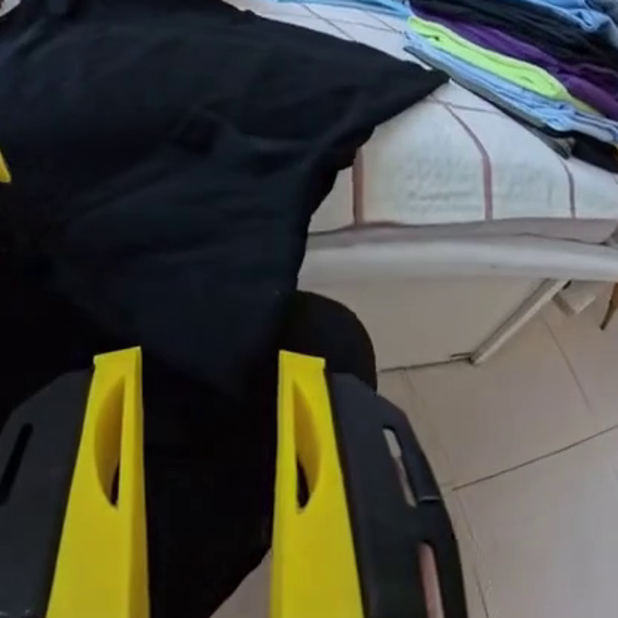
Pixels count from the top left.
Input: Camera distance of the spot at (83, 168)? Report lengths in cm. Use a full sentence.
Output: From the look of it, the spot at (83, 168) is 30.4 cm from the camera.
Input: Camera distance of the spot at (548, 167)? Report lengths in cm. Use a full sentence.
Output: From the look of it, the spot at (548, 167) is 56.9 cm from the camera.
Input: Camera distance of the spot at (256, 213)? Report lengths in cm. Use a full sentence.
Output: From the look of it, the spot at (256, 213) is 32.0 cm from the camera.
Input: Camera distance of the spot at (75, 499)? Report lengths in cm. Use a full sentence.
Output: From the look of it, the spot at (75, 499) is 6.2 cm from the camera.
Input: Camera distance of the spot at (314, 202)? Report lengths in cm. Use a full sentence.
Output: From the look of it, the spot at (314, 202) is 35.6 cm from the camera.
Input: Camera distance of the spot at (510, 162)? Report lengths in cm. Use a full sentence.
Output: From the look of it, the spot at (510, 162) is 53.2 cm from the camera.
